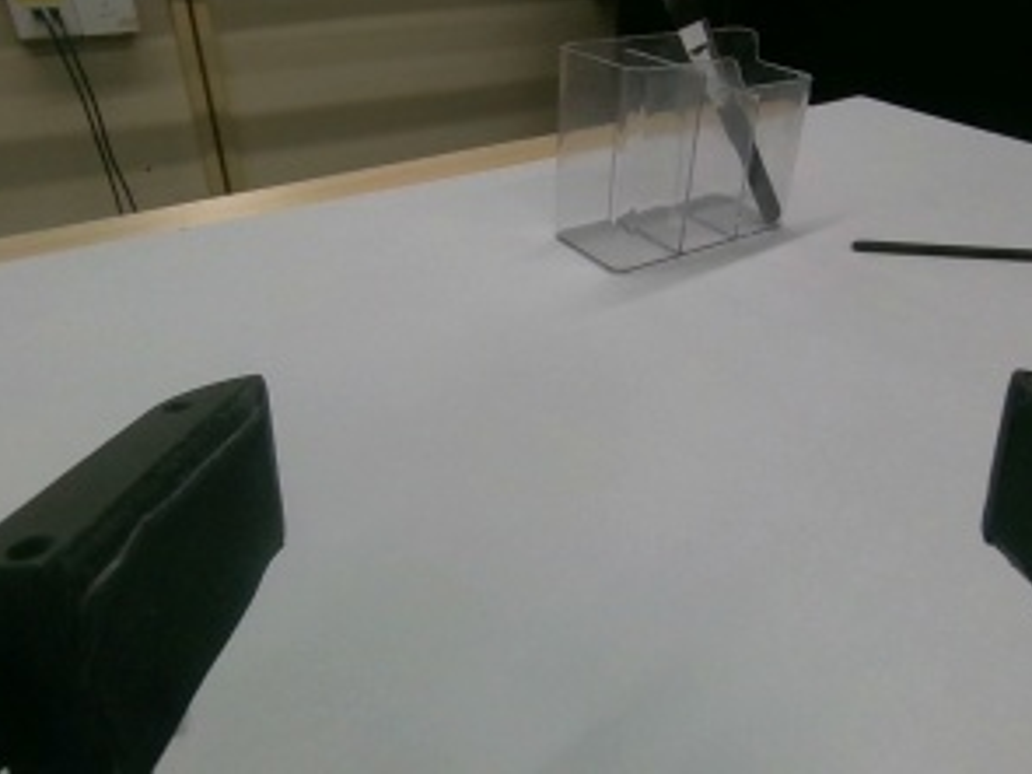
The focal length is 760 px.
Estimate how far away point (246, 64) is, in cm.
137.6
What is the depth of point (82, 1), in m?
1.174
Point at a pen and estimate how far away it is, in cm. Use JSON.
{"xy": [883, 246], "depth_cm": 41.4}
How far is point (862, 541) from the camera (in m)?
0.234
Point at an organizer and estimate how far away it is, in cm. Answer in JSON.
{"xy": [683, 127], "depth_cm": 35.6}
